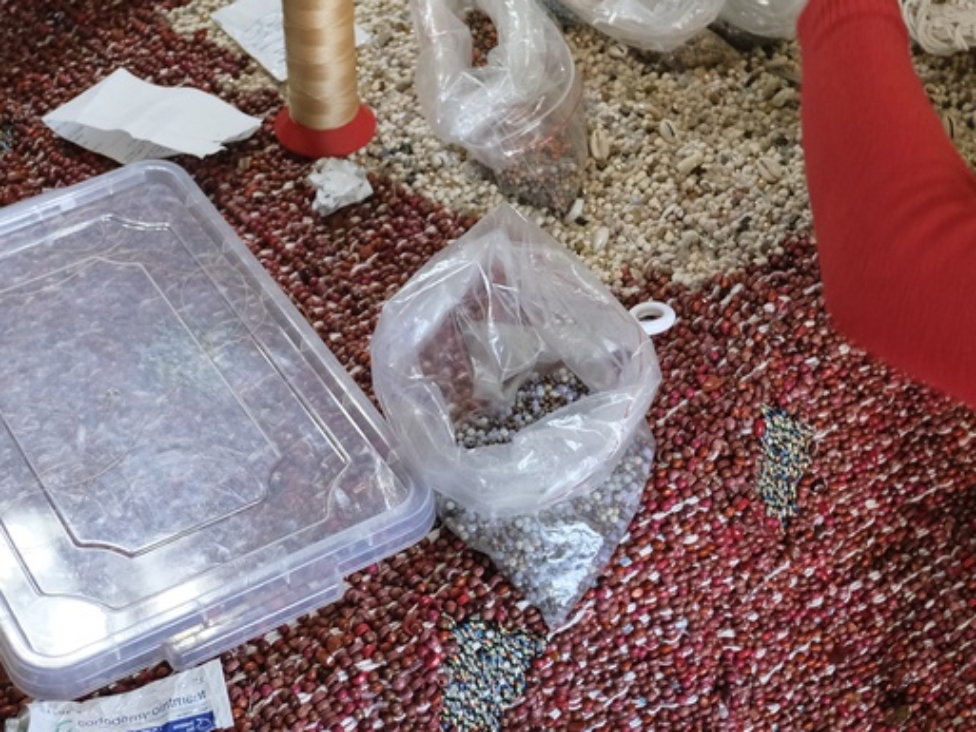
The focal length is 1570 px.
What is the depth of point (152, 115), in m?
1.138
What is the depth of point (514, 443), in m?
0.916
